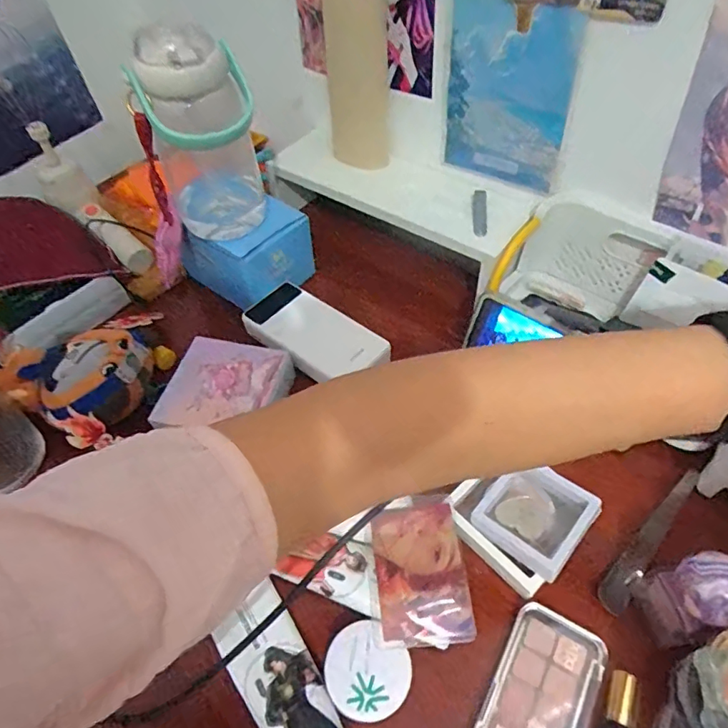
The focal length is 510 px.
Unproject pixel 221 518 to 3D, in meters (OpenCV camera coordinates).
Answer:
(-0.050, 0.054, 0.181)

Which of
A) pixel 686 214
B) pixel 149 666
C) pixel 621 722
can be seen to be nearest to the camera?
pixel 149 666

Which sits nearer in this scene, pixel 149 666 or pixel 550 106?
pixel 149 666

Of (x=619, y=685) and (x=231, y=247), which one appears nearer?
(x=619, y=685)

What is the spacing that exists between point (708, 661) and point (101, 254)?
627 millimetres

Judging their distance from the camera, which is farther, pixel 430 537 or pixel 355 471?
pixel 430 537

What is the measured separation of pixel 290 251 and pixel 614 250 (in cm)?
31.6

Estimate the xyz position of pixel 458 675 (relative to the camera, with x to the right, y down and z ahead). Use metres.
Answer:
(0.062, 0.206, 0.340)

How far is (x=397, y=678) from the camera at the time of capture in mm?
336

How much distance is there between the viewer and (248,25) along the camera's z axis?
1.892 ft

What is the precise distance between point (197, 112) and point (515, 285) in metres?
0.343

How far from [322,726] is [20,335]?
0.424m

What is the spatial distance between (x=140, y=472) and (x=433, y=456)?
0.373 feet

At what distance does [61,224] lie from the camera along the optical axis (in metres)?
0.551

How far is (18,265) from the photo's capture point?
0.526 meters

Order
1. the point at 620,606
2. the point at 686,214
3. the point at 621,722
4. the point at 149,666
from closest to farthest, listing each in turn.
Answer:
1. the point at 149,666
2. the point at 621,722
3. the point at 620,606
4. the point at 686,214

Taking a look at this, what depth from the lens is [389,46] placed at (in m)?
0.490

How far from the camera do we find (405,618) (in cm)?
35.4

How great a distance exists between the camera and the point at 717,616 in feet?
0.984

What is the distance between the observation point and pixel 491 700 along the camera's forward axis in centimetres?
33.2

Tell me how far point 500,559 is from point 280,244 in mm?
346

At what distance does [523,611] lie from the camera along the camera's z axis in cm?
36.3

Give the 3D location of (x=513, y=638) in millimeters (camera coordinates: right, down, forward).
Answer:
(103, 189, 354)
